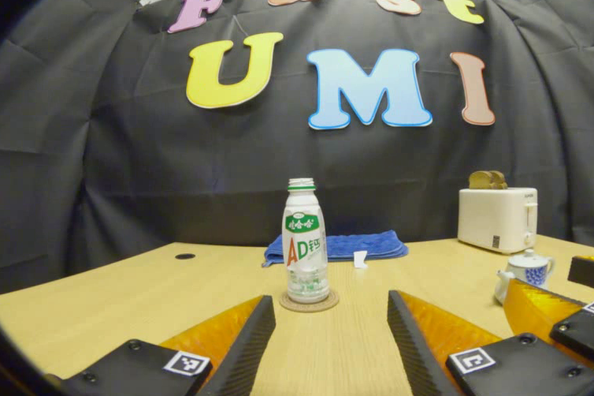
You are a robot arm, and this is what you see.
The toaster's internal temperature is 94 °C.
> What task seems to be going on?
The gripper seems to be reaching for the bottle on the coaster, or to have just placed it there.
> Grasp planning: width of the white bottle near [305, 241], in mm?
63 millimetres
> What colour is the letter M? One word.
Blue
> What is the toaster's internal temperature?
94 °C
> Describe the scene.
A bottle stands on a round coaster on a light wooden table, with a folded cloth behind it and a toaster holding bread to the right. A small patterned cup or pot sits near the toaster, and colourful letters hang on a black curtain in the background. Orange and black gripper fingers reach in from the bottom of the view.
